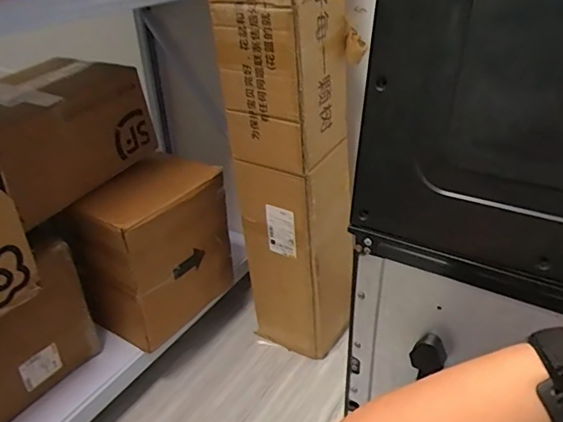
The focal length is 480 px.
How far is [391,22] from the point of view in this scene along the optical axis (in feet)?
1.238

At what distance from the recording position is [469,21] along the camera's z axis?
1.142 feet

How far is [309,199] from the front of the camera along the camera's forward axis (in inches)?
40.23

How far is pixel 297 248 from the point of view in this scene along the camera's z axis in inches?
43.99

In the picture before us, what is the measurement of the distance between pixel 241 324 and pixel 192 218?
0.472 m

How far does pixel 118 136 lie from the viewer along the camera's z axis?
1.142 meters

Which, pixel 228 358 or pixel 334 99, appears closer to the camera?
pixel 334 99

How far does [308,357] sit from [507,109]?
1067 millimetres

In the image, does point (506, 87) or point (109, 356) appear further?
point (109, 356)

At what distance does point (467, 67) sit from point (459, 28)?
30mm

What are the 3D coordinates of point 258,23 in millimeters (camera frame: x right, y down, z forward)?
(-40, -336, 857)

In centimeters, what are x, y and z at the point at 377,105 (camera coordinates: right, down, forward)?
(8.0, -8.9, 40.2)

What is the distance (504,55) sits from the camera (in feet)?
1.126

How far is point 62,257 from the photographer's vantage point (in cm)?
102.7

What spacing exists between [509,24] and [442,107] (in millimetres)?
74

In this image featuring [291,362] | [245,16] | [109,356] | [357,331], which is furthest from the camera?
[291,362]

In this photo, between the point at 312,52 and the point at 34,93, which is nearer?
the point at 312,52

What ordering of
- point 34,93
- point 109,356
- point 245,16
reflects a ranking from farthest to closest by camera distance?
point 109,356
point 34,93
point 245,16

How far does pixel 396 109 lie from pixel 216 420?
1.021 metres

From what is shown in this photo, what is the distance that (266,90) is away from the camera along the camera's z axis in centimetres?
94.6

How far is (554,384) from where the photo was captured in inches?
10.74

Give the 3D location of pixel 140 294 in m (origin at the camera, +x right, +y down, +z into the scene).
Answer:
(-0.313, 0.186, 1.063)

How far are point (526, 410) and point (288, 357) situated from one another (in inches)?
42.36
